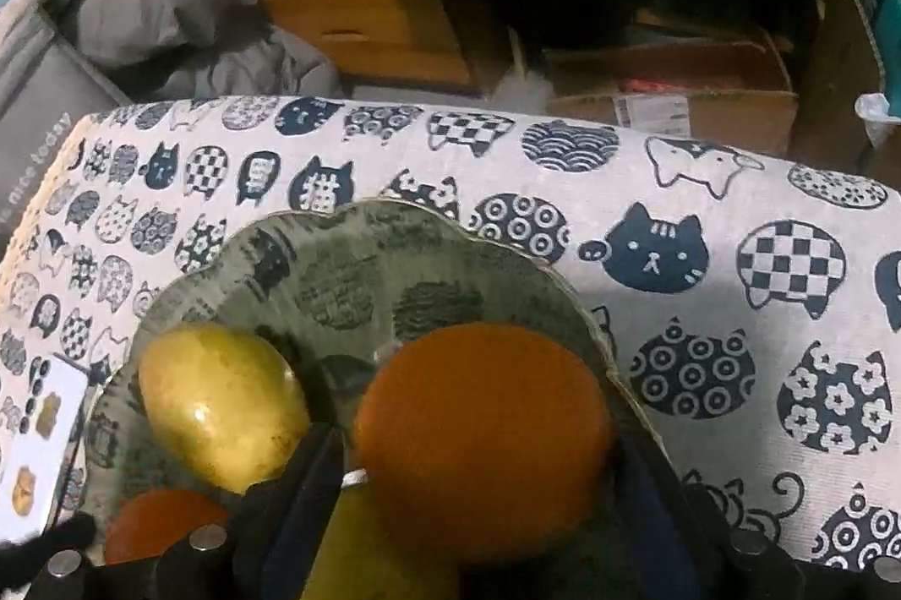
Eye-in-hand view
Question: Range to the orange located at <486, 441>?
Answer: 10.0 cm

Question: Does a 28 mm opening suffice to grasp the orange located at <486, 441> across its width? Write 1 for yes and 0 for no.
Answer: 0

